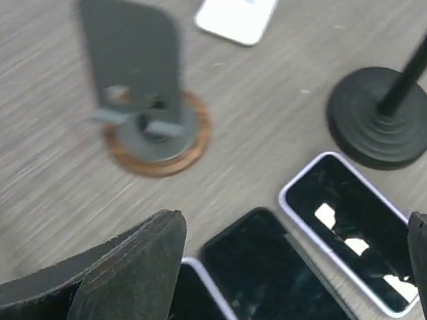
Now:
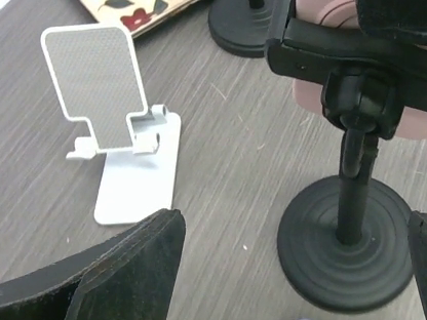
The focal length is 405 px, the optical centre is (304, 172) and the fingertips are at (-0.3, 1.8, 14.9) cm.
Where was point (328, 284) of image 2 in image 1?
[360, 137]
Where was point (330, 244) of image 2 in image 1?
[370, 110]
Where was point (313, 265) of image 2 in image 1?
[353, 120]
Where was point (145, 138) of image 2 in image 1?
out of view
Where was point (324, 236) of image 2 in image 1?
[369, 103]
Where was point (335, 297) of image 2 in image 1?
[361, 147]
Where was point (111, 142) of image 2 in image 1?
out of view
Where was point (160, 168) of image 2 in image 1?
[258, 7]
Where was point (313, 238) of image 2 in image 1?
[360, 101]
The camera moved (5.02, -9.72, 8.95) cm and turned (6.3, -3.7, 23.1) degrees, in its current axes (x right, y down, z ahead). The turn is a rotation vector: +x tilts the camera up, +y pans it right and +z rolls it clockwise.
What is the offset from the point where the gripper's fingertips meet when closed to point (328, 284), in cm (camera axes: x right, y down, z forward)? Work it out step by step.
Match in image 1: (360, 137)
Lens distortion: small
Corrected for the turn = (360, 137) rotated by (-6.3, 3.7, -23.1) degrees = (376, 156)
Disparity in y = 156 − 284 = -128 px
Pixels from centre = 156 − 172 = -16 px
Depth = (focal length × move down − pixels from centre × move ahead) ÷ disparity = (405 × (-9.72) − (-16) × 8.95) ÷ (-128) = (-3936.6 − (-143.2)) ÷ (-128) = -3793.4 ÷ (-128) = 29.6 cm
Right of the camera = (x − centre x) × depth ÷ focal length = (328 − 304) × 29.6 ÷ 405 = 1.8 cm
Down from the camera = (y − centre y) × depth ÷ focal length = (284 − 172) × 29.6 ÷ 405 = 8.2 cm
From the fingertips = (right, down, depth) − fingertips = (1.8, 8.2, 29.6) − (-0.3, 1.8, 14.9) = (2.1, 6.4, 14.7) cm
Would closing now pinch that exact spot? no
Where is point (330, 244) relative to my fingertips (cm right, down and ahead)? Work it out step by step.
Match in image 1: (370, 110)
Lens distortion: small
Corrected for the turn = (370, 110) rotated by (-6.3, 3.7, -23.1) degrees = (375, 127)
Disparity in y = 127 − 244 = -117 px
Pixels from centre = 127 − 172 = -45 px
Depth = (focal length × move down − pixels from centre × move ahead) ÷ disparity = (405 × (-9.72) − (-45) × 8.95) ÷ (-117) = (-3936.6 − (-402.75)) ÷ (-117) = -3533.85 ÷ (-117) = 30.2 cm
Right of the camera = (x − centre x) × depth ÷ focal length = (330 − 304) × 30.2 ÷ 405 = 1.9 cm
Down from the camera = (y − centre y) × depth ÷ focal length = (244 − 172) × 30.2 ÷ 405 = 5.4 cm
From the fingertips = (right, down, depth) − fingertips = (1.9, 5.4, 30.2) − (-0.3, 1.8, 14.9) = (2.2, 3.6, 15.3) cm
Would closing now pinch that exact spot? no
